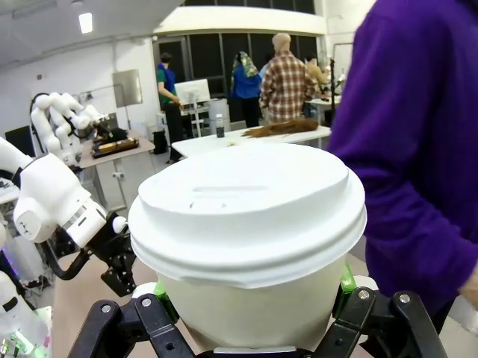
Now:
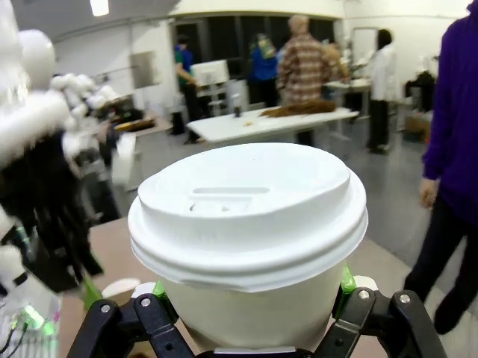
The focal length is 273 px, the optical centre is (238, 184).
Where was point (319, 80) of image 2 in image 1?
[300, 99]
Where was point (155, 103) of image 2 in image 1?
[138, 122]
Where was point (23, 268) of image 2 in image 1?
[12, 293]
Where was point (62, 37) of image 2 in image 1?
[44, 55]
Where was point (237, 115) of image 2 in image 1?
[220, 135]
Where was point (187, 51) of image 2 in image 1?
[169, 69]
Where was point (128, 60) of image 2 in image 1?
[111, 78]
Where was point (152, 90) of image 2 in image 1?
[135, 109]
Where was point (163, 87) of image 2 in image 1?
[145, 106]
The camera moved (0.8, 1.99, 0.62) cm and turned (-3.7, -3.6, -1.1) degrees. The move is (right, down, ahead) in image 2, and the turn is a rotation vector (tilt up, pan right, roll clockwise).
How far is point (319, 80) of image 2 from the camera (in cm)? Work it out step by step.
In image 1: (300, 99)
Lens distortion: too large to triangulate
Estimated depth ≈ 235.8 cm
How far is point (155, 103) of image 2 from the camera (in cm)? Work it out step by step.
In image 1: (138, 122)
Lens distortion: too large to triangulate
Estimated depth ≈ 600.7 cm
